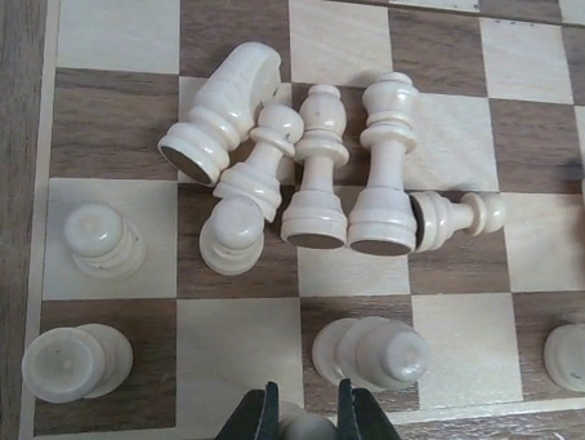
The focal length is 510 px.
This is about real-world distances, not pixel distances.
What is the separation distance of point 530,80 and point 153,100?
114 millimetres

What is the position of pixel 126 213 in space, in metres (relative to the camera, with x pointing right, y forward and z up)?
(-0.041, 0.126, 0.002)

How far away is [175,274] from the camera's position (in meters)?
0.125

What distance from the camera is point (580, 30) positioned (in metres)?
0.167

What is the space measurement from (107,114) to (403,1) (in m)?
0.094

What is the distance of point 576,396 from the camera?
13.6 centimetres

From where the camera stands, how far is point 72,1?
0.137 metres

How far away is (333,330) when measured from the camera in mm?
122

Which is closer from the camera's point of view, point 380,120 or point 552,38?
point 380,120

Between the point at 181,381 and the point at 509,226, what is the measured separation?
10.0cm

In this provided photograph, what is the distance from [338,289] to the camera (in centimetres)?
13.1

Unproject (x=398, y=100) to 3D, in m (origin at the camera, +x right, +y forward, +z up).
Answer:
(0.028, 0.132, 0.031)

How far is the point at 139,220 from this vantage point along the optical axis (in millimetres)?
126

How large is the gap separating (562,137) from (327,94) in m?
0.079

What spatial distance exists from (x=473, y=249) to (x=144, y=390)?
0.094 m

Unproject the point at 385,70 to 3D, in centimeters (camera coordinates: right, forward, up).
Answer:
(2.8, 15.0, 4.4)

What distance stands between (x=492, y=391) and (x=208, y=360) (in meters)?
0.076

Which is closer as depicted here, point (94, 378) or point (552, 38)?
point (94, 378)

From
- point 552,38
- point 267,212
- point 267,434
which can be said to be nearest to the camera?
point 267,434

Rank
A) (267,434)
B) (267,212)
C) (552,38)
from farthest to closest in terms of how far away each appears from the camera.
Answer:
(552,38)
(267,212)
(267,434)

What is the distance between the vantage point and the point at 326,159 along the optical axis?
127mm

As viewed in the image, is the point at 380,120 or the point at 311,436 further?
the point at 380,120

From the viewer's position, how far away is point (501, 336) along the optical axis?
13.6 centimetres
